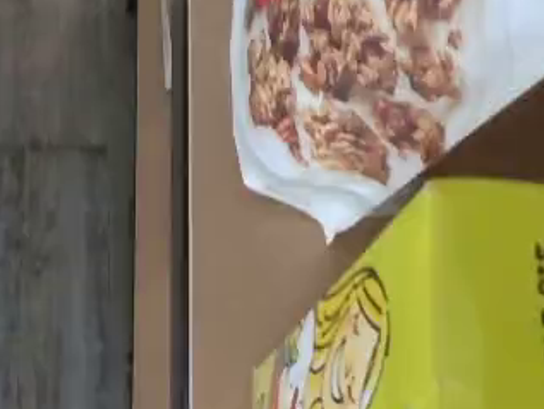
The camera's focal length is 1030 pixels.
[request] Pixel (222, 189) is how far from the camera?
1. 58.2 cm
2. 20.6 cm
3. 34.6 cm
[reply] 3
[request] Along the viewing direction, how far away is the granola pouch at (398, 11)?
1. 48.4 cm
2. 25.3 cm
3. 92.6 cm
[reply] 2
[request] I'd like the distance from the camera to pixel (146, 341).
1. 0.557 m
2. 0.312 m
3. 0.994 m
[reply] 3
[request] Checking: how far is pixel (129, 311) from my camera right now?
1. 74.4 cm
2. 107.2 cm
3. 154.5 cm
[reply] 2
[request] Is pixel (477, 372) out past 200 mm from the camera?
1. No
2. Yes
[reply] 1
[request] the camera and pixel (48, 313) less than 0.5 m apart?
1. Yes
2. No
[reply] 2
